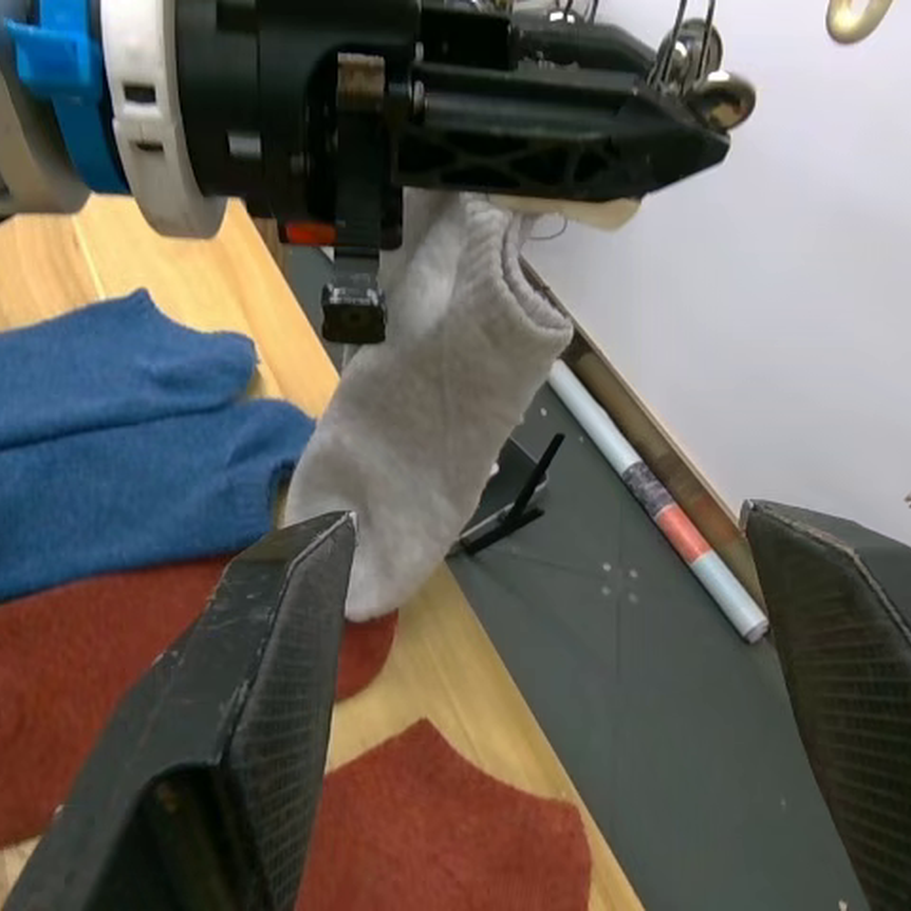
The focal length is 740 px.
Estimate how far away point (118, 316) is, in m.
0.384
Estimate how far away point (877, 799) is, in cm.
7.1
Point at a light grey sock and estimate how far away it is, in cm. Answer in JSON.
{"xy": [427, 403], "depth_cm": 24.3}
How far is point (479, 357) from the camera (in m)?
0.221
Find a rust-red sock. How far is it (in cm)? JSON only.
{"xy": [420, 834], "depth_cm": 25.5}
